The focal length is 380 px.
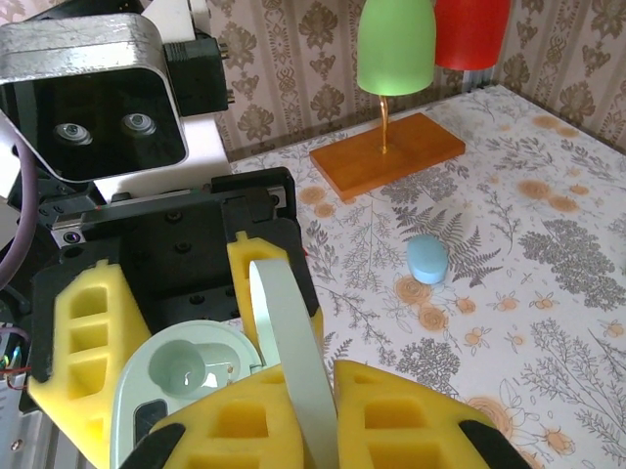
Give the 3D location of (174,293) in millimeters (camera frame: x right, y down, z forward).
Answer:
(-56, 24, 151)

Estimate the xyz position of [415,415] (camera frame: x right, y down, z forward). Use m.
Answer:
(0.018, 0.033, 0.069)

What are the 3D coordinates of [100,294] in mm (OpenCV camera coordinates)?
(-66, 19, 117)

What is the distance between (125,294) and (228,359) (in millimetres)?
43

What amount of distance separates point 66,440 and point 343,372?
406mm

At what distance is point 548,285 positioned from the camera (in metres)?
0.409

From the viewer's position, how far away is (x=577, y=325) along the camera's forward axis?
373 mm

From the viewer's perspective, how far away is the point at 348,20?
64.5 cm

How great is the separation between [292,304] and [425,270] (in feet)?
1.167

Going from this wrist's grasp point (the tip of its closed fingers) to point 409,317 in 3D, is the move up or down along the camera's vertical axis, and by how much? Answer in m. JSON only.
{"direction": "down", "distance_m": 0.052}

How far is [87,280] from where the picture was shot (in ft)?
0.379

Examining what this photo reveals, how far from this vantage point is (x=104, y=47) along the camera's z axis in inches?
4.32

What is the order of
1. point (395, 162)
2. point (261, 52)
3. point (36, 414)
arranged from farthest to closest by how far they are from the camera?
1. point (261, 52)
2. point (395, 162)
3. point (36, 414)

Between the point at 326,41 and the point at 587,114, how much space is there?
0.441 meters

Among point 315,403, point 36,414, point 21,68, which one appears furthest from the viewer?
point 36,414

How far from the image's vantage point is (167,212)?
0.452ft

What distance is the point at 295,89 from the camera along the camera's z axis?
0.694 m

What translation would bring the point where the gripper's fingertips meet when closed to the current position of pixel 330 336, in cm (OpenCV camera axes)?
(1.4, 7.2, 30.9)

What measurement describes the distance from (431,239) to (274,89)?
41.4 centimetres

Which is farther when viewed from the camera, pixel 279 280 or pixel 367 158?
pixel 367 158

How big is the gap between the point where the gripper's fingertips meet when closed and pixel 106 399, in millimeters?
56

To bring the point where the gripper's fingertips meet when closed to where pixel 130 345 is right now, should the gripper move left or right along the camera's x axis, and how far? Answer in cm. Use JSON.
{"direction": "left", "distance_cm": 5.4}

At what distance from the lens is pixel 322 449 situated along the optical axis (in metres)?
0.064

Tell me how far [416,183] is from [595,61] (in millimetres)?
326

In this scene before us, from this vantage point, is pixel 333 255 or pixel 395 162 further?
pixel 395 162

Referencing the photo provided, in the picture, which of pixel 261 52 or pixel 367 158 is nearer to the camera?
pixel 367 158

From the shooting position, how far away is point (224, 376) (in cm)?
10.0
